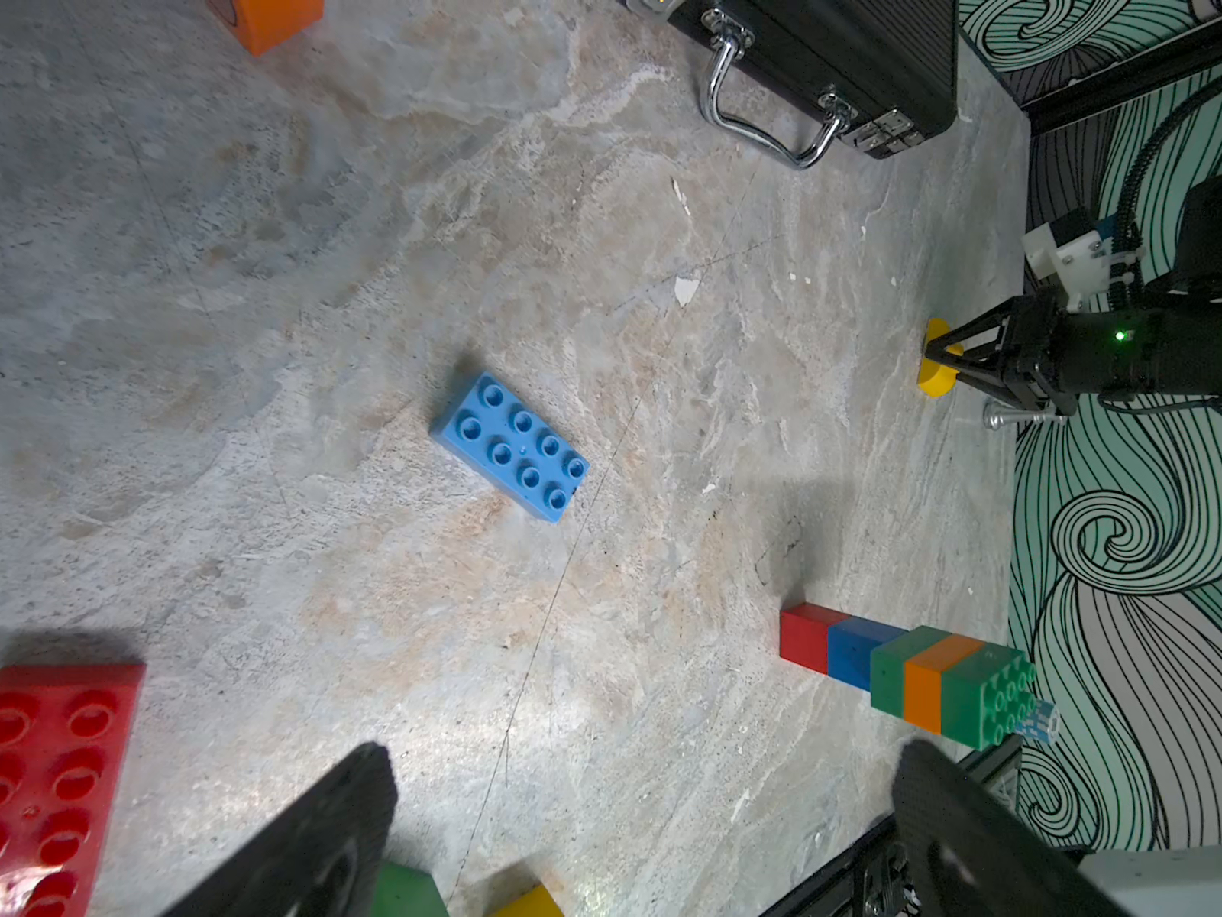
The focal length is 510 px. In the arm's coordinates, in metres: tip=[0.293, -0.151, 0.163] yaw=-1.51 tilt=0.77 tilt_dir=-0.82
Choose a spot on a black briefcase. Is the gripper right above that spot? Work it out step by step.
Black briefcase: at (858, 59)
Where the gripper would land: (423, 593)
Offset right in the image ≈ 0.232 m
Offset up in the image ≈ 0.276 m
Image right, in the arm's axes = (cos(yaw), sin(yaw)) = (cos(-1.51), sin(-1.51)) = (0.061, -0.998)
Image up, in the arm's axes = (-sin(yaw), cos(yaw)) = (0.998, 0.061)
Move = offset right × image right + offset up × image up = 0.232 × (0.061, -0.998) + 0.276 × (0.998, 0.061) = (0.290, -0.215) m
Goal = tip + move = (0.293, -0.151) + (0.290, -0.215) = (0.583, -0.366) m
Distance to move = √(0.290² + (-0.215)²) = 0.361 m
Lined up (within 0.02 m)? 0.361 ≥ 0.02, so no
